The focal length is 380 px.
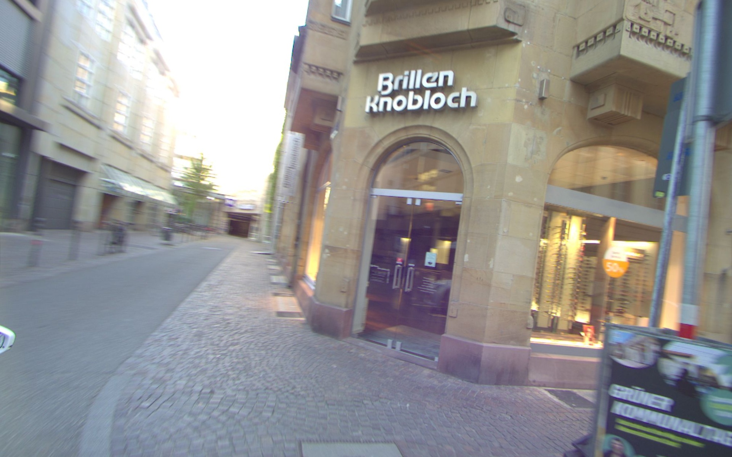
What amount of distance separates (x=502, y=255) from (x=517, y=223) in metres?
0.44

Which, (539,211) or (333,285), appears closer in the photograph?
(539,211)

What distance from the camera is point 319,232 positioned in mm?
9751

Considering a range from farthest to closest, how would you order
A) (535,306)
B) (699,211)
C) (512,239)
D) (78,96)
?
1. (78,96)
2. (535,306)
3. (512,239)
4. (699,211)

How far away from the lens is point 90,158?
1998 cm

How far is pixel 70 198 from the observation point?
1956cm

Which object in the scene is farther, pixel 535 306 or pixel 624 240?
pixel 624 240

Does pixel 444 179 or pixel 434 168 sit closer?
pixel 434 168

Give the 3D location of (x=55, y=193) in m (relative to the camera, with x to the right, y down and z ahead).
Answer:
(-15.00, -2.09, 18.07)

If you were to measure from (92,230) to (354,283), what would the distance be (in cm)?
2130

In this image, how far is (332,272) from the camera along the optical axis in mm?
5855

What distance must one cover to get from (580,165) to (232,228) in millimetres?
66115

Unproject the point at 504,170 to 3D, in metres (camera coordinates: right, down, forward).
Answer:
(1.73, -0.83, 4.75)

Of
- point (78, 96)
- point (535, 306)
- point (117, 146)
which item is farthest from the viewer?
point (117, 146)

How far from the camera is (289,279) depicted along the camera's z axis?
10.0 metres

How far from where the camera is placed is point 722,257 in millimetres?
5792

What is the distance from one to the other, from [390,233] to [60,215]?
56.9 feet

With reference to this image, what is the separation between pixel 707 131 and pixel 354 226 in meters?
4.28

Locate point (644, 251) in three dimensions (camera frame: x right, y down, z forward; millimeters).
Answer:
(5324, 228, 7241)

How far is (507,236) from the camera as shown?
15.5 feet

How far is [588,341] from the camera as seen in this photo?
18.0 feet

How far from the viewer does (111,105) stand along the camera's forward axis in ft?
68.5

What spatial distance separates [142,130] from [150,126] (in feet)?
6.44
